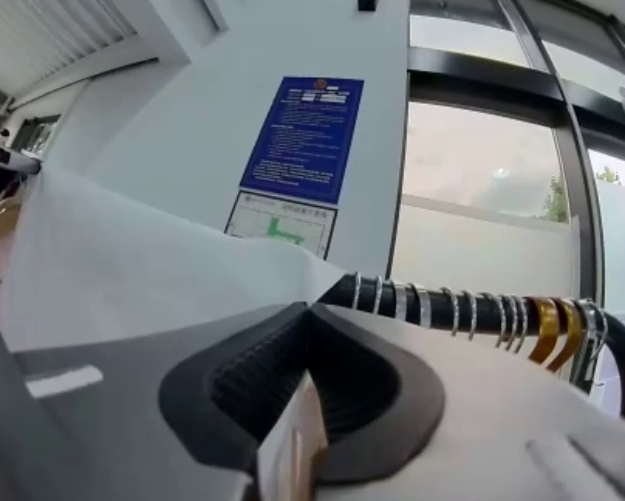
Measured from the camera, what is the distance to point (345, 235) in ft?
1.894

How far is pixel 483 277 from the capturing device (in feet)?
2.677

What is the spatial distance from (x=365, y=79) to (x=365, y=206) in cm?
45.5

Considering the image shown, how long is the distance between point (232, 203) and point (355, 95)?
0.514 m

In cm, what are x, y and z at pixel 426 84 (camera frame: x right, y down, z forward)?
(58.2, -80.4, 90.0)

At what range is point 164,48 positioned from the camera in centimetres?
77.8

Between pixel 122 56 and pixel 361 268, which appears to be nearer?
pixel 361 268

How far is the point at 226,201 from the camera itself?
65.7 cm

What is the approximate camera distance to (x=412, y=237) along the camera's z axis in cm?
89.4

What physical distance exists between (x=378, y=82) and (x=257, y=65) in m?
0.505

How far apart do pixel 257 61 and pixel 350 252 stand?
85.6 centimetres

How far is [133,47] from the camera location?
906mm

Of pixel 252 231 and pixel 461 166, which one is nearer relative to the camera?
pixel 252 231

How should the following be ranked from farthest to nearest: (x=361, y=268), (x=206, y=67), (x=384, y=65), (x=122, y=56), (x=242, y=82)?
(x=122, y=56) → (x=206, y=67) → (x=242, y=82) → (x=384, y=65) → (x=361, y=268)

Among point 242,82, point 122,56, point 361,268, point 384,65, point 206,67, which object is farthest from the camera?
point 122,56

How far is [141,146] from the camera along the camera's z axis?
804 mm

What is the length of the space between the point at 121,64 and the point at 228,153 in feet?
4.372

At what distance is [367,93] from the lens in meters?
0.619

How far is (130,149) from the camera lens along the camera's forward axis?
81.8 cm

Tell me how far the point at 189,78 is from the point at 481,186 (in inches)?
57.11

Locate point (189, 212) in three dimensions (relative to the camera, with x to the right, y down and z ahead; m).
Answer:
(-0.386, -0.105, 0.683)

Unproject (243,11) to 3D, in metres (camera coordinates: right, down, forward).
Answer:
(-0.420, -1.332, 0.868)

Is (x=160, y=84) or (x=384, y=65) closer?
(x=384, y=65)
